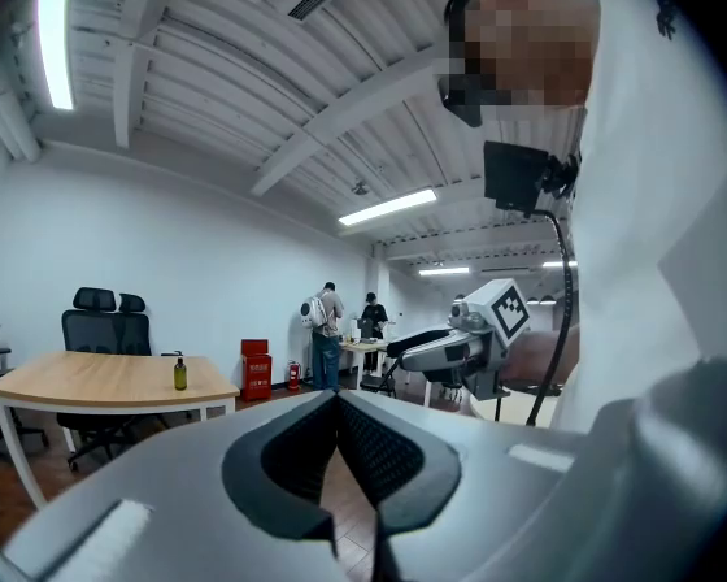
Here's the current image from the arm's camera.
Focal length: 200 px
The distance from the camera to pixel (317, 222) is 2.58 meters.
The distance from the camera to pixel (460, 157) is 1.54 meters.
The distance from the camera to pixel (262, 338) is 1.95 meters.
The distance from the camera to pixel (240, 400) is 1.74 meters.
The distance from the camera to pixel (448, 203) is 1.94 meters.
